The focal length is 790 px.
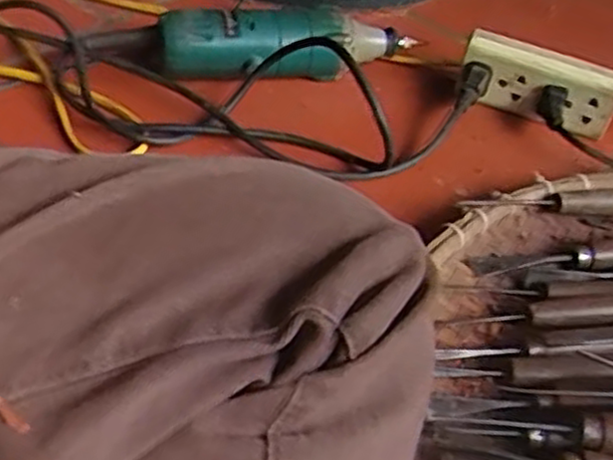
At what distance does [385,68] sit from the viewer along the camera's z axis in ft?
2.240

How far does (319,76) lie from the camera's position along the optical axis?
63.8 cm

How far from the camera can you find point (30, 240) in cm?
27.6

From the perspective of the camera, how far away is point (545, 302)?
1.536ft

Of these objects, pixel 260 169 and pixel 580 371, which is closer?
pixel 260 169

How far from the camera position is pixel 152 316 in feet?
0.888

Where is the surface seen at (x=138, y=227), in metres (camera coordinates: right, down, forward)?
(-0.061, -0.001, 0.288)

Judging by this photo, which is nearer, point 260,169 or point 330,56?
point 260,169

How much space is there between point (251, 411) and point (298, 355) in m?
0.025

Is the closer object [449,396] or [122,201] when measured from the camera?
[122,201]

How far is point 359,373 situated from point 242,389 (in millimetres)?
42

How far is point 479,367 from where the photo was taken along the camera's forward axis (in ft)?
1.423

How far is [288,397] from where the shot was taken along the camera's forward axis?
0.268 m

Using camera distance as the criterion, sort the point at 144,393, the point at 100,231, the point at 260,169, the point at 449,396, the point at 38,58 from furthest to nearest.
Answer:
the point at 38,58
the point at 449,396
the point at 260,169
the point at 100,231
the point at 144,393

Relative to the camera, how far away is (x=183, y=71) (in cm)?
60.6

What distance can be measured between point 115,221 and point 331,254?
0.081m

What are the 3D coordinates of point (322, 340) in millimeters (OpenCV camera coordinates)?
(6, 37, 267)

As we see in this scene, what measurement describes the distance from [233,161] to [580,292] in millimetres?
256

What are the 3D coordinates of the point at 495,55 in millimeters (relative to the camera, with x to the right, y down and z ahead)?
(153, -142, 638)

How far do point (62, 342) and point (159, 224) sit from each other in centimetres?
5.6

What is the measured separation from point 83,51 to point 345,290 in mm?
393

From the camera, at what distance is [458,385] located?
0.427 metres

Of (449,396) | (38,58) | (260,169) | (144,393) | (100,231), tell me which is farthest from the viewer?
(38,58)
